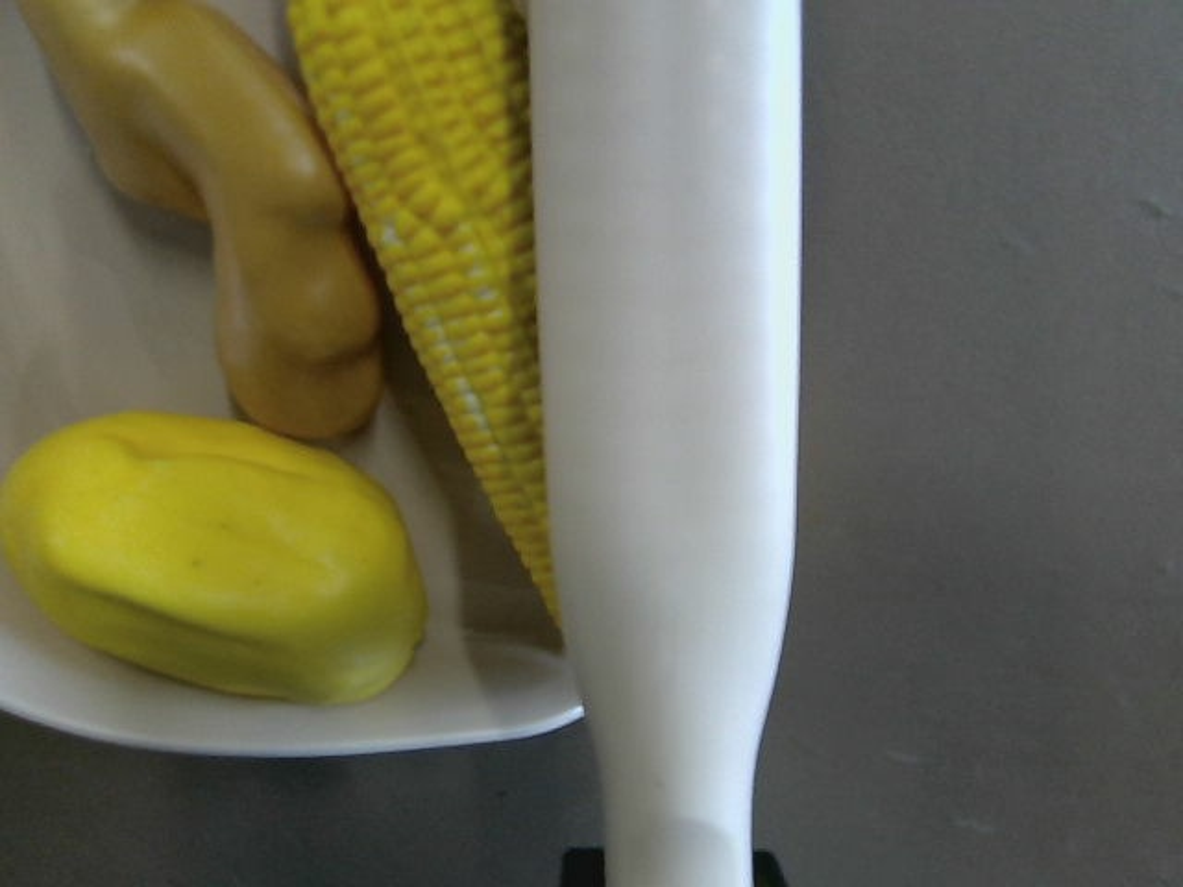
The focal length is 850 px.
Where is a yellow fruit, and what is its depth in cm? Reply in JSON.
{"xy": [213, 553], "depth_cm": 17.6}
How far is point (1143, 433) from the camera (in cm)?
21.2
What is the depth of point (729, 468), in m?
0.109
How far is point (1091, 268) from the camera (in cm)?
20.0
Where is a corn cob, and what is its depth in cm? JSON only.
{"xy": [444, 279], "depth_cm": 13.8}
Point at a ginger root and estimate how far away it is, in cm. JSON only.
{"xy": [280, 241], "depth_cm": 16.6}
